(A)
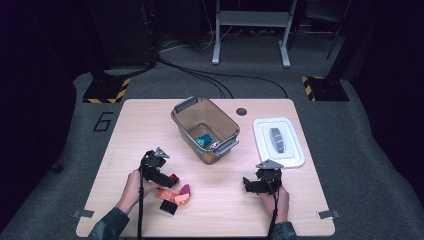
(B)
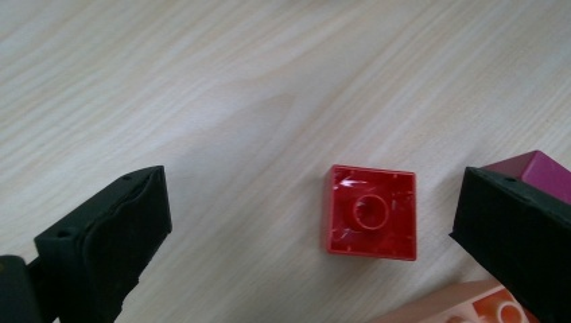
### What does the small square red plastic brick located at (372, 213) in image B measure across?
1.3 in.

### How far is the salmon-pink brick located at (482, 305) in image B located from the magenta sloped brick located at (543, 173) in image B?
2.0 in.

